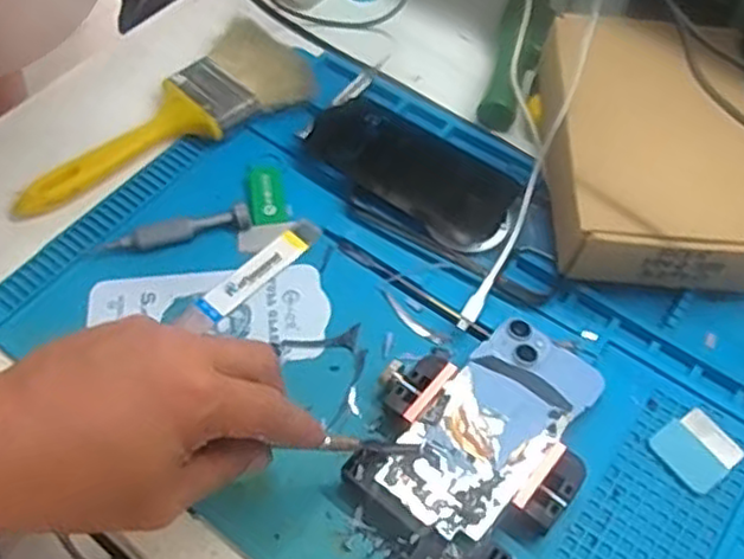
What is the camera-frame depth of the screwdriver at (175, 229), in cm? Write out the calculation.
Edges: (99, 248), (249, 215)
Actual span across the line of sight ≈ 10.0 cm
Apparent span = √((249 - 99)² + (248 - 215)²) = 154 px
Focal length ≈ 780 px
Distance = focal length × actual span / apparent span = 780 × 10.0 / 154 = 50.6 cm
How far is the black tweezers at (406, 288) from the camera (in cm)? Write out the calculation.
Edges: (325, 232), (486, 338)
Actual span across the line of sight ≈ 12.1 cm
Apparent span = √((486 - 325)² + (338 - 232)²) = 193 px
Distance = focal length × actual span / apparent span = 780 × 12.1 / 193 = 48.9 cm
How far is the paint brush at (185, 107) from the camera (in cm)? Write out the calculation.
Edges: (11, 206), (312, 69)
Actual span across the line of sight ≈ 23.2 cm
Apparent span = √((312 - 11)² + (206 - 69)²) = 331 px
Distance = focal length × actual span / apparent span = 780 × 23.2 / 331 = 54.7 cm
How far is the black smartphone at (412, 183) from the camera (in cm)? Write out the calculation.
Edges: (314, 120), (504, 226)
Actual span across the line of sight ≈ 14.8 cm
Apparent span = √((504 - 314)² + (226 - 120)²) = 218 px
Distance = focal length × actual span / apparent span = 780 × 14.8 / 218 = 53.0 cm
